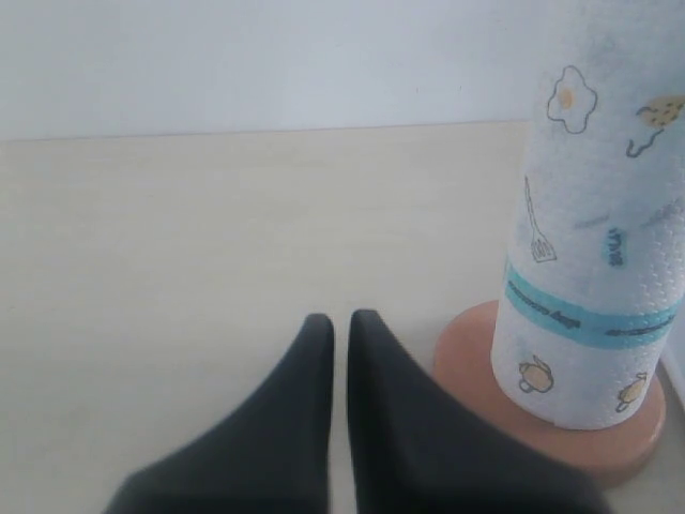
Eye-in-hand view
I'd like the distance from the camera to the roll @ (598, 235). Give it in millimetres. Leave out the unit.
202

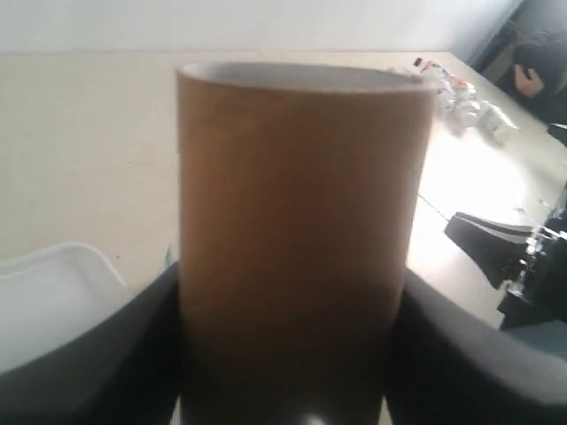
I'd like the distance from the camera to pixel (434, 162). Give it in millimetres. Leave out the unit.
949

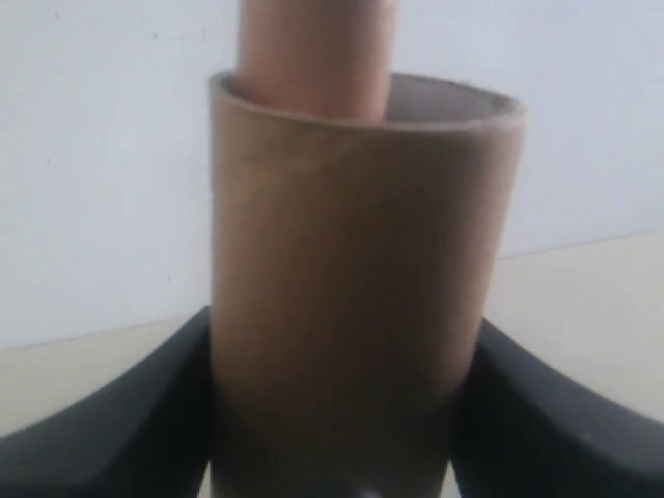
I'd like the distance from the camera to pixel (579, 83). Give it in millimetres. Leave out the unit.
637

